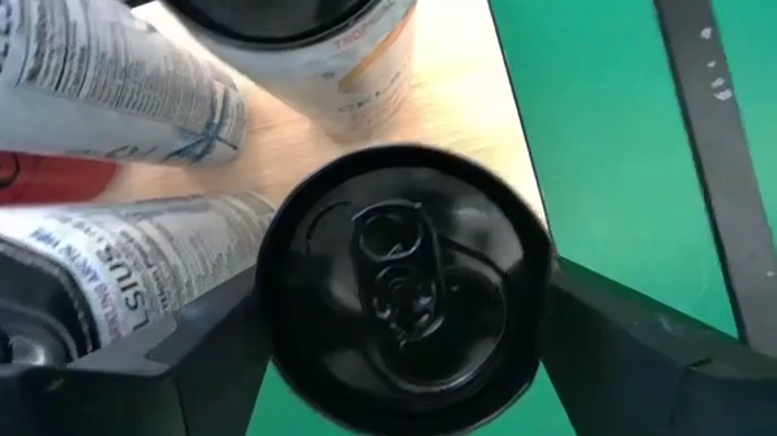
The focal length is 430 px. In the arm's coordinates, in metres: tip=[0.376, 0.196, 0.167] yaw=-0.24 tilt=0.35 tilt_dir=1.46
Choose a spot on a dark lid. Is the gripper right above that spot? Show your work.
Dark lid: pixel (404, 260)
Where the gripper would land: (401, 279)
Error right in the image ≈ -0.001 m
Error up in the image ≈ 0.009 m
Image right, in the arm's axes = (cos(yaw), sin(yaw)) = (cos(-0.24), sin(-0.24)) = (0.971, -0.238)
Image up, in the arm's axes = (-sin(yaw), cos(yaw)) = (0.238, 0.971)
Move = error right × image right + error up × image up = -0.001 × (0.971, -0.238) + 0.009 × (0.238, 0.971) = (0.001, 0.009) m
New position = tip + move = (0.376, 0.196) + (0.001, 0.009) = (0.377, 0.205) m
Distance to move = √(0.001² + 0.009²) = 0.009 m
Lined up (within 0.02 m)? 0.009 < 0.02, so yes
